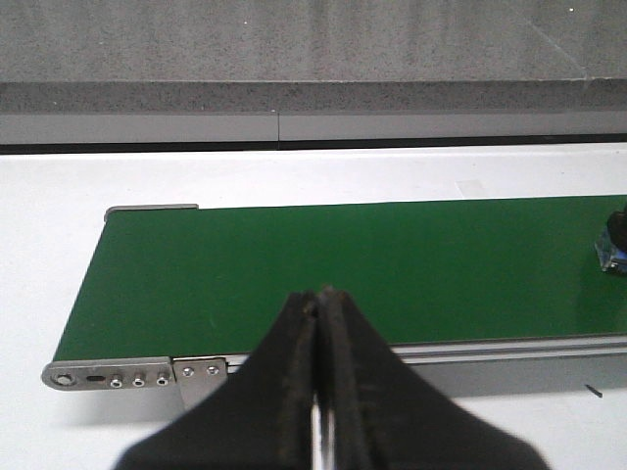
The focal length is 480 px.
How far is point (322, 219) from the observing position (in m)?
0.420

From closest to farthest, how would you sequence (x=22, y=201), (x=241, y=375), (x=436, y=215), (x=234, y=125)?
(x=241, y=375)
(x=436, y=215)
(x=22, y=201)
(x=234, y=125)

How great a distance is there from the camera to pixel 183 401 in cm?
33.5

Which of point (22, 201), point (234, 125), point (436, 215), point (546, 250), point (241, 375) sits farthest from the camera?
point (234, 125)

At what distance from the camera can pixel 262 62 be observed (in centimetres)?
59.6

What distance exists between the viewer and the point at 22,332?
0.403 m

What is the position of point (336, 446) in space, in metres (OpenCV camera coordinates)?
(0.004, 0.038, 0.078)

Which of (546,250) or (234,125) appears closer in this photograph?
(546,250)

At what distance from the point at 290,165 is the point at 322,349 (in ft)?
1.650

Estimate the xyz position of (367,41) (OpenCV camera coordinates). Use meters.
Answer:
(0.073, -0.233, 0.654)

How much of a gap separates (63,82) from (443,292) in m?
0.469

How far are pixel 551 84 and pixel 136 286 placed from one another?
51.6 centimetres

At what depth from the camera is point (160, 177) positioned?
57.1cm

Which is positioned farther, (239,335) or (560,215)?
(560,215)

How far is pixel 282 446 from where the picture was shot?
2.40 inches

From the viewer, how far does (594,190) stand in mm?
574

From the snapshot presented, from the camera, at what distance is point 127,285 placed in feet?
1.177

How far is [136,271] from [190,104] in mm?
269

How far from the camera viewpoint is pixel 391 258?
0.385m

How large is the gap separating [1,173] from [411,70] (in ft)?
1.652

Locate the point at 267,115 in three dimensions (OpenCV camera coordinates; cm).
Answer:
(-5.7, -12.2, 59.5)

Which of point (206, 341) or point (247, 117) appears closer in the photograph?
point (206, 341)

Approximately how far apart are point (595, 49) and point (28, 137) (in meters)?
0.742
